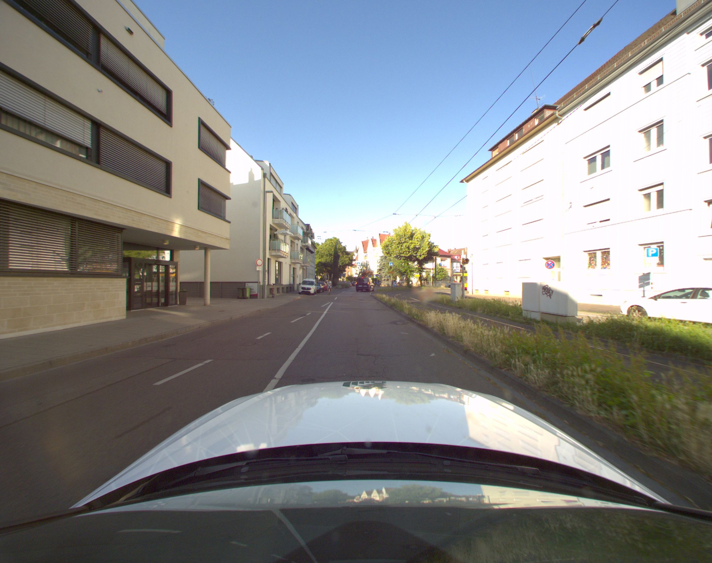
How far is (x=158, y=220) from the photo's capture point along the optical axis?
10750 mm

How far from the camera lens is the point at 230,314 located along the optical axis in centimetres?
1221

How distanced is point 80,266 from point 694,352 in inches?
620

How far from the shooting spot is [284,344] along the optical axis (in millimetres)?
6606

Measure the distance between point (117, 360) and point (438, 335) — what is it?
289 inches

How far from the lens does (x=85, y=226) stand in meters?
8.54

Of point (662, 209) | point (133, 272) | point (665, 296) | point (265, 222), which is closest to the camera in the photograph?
point (665, 296)

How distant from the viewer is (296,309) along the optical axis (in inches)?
593

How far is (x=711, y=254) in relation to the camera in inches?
461

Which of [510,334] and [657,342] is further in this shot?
[657,342]

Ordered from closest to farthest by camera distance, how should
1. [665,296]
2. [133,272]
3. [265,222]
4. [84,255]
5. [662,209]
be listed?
[84,255]
[665,296]
[133,272]
[662,209]
[265,222]

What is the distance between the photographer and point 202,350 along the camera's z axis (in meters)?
6.18

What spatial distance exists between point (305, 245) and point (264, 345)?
34.4 meters

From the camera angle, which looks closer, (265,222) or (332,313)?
(332,313)

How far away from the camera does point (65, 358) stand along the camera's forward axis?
17.7ft

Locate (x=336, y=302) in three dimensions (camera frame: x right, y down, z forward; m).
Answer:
(-1.76, 1.61, 19.51)

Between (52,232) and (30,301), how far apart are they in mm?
2143

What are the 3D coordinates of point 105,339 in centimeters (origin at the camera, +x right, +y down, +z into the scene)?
(-666, 154, 695)

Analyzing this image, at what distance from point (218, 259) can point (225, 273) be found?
135 cm

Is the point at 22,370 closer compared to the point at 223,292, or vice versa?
the point at 22,370

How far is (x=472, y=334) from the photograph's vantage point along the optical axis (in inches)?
232

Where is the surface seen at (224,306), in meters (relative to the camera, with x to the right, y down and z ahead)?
(-7.95, 1.52, 15.48)

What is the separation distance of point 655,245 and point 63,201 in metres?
24.4
